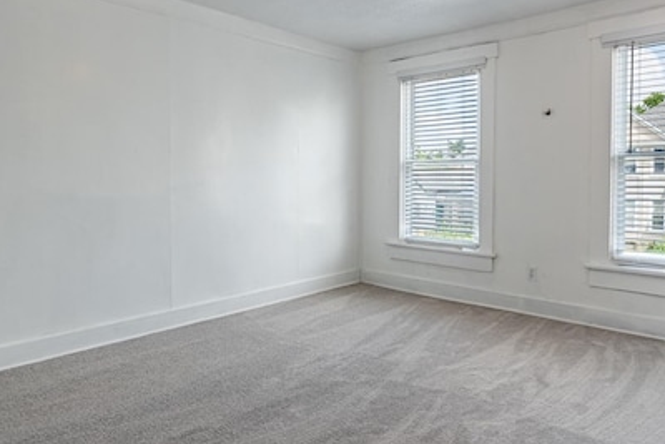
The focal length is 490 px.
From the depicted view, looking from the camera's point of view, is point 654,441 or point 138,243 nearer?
point 654,441

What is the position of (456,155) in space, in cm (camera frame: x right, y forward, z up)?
(123, 471, 67)

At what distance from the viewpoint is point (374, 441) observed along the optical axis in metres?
2.30

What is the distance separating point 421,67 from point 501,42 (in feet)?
2.82

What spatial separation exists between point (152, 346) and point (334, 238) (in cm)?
227

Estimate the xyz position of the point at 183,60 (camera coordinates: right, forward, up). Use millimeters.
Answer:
(-1181, 3935, 1306)

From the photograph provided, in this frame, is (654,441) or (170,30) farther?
(170,30)

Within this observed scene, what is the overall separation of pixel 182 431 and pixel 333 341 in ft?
4.61

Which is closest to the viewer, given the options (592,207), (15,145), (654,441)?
(654,441)

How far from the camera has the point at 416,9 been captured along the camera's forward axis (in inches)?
153

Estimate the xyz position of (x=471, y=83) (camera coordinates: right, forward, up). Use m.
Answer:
(1.34, 4.53, 1.33)

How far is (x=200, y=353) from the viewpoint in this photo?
3.48 m

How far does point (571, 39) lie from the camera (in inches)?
150

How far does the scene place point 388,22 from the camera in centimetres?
426

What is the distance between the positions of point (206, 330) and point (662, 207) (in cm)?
361

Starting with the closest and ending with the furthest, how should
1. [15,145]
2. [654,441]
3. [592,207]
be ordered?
[654,441] → [15,145] → [592,207]

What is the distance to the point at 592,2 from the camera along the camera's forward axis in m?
3.63

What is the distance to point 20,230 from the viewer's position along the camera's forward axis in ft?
10.7

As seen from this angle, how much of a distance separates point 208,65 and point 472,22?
235 cm

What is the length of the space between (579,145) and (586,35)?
0.88 meters

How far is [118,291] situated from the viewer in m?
3.73

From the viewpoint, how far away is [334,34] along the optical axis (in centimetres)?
466

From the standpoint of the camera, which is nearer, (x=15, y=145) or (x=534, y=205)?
(x=15, y=145)
